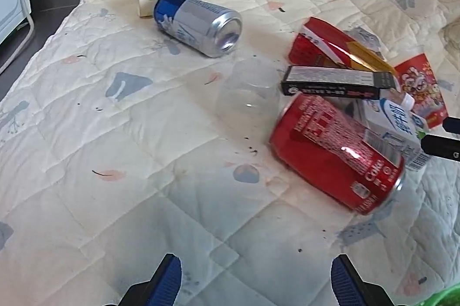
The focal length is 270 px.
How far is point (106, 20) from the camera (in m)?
0.29
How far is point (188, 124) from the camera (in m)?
0.23
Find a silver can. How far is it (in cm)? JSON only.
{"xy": [209, 27], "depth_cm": 24.9}
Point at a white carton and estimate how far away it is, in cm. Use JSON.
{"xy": [393, 125], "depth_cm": 25.7}
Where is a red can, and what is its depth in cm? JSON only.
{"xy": [315, 139], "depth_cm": 19.5}
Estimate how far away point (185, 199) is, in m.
0.20
